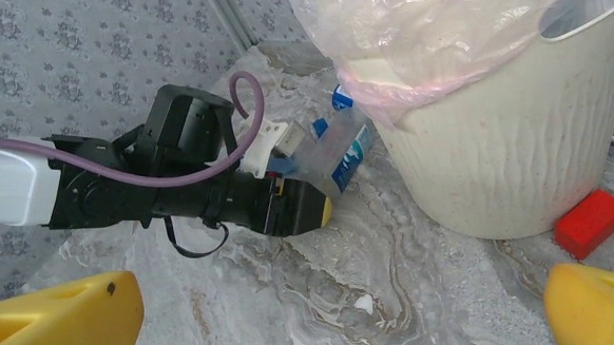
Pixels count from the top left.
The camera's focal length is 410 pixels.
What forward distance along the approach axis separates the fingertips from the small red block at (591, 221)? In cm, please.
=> 23.3
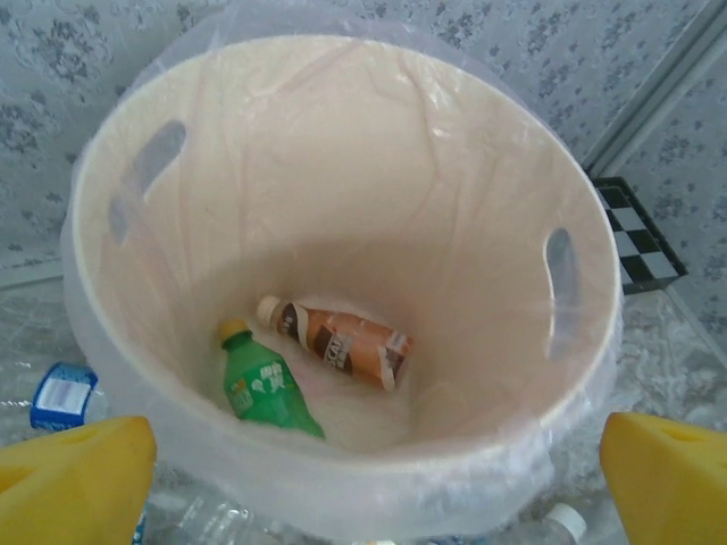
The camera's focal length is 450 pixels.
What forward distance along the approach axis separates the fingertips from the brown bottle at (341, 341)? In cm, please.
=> 29.5
